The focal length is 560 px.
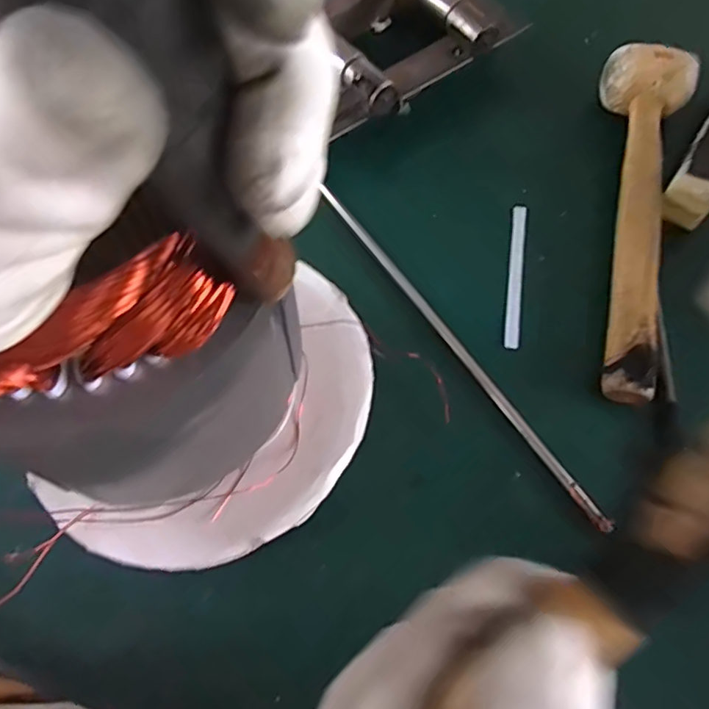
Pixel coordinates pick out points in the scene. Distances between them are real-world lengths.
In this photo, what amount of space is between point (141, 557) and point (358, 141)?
31.3 centimetres

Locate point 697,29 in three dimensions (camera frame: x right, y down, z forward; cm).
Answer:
(27.5, -26.1, 46.2)

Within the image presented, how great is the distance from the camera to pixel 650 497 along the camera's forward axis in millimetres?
166

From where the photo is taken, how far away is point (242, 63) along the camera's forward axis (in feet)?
0.32

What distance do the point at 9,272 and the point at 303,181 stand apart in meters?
0.06

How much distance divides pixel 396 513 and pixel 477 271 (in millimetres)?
168

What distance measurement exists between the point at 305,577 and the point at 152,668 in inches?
3.43

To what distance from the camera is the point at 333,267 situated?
0.35 metres

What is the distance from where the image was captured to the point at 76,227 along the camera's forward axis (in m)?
0.09

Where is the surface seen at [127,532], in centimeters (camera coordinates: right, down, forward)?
(-12.0, 9.4, 29.2)

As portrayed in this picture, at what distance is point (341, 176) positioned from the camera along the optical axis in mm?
399

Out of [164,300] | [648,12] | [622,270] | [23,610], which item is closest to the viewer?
[164,300]

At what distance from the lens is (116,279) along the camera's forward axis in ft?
0.53

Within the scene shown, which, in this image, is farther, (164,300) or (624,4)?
(624,4)

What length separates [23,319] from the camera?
0.11 m

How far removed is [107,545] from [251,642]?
90mm

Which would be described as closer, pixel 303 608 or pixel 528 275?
pixel 303 608

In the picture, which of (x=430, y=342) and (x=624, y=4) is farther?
(x=624, y=4)

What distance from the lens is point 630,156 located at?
1.281 ft

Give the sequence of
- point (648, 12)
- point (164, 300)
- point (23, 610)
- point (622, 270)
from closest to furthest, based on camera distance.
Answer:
1. point (164, 300)
2. point (23, 610)
3. point (622, 270)
4. point (648, 12)

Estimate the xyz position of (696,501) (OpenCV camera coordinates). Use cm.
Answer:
(9.7, 4.2, 16.2)

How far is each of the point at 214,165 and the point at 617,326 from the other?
0.29 meters

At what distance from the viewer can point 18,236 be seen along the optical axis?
0.279ft
